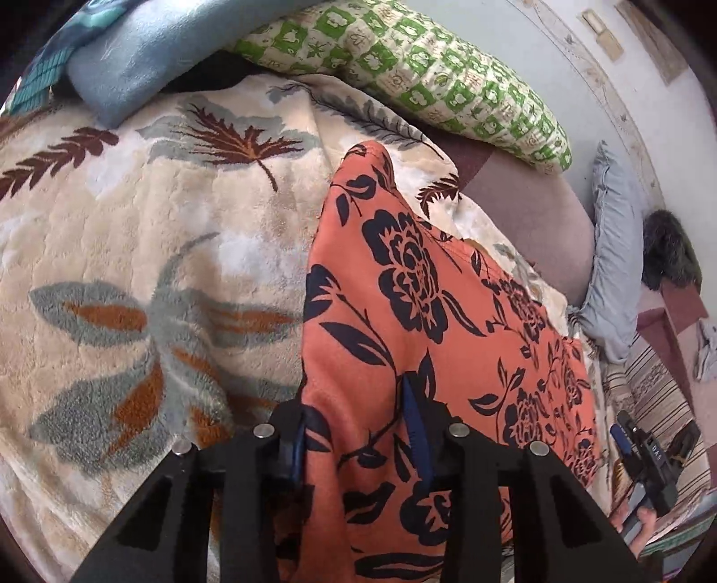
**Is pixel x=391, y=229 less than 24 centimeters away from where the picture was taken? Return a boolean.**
true

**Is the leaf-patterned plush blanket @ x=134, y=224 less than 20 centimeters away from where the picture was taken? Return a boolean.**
true

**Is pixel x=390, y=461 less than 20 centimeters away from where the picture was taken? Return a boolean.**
true

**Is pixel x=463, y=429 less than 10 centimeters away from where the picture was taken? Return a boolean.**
true

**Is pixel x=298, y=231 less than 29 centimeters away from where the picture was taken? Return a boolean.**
true

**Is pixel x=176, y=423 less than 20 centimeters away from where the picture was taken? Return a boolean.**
true

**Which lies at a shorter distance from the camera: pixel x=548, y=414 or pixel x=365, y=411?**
pixel x=365, y=411

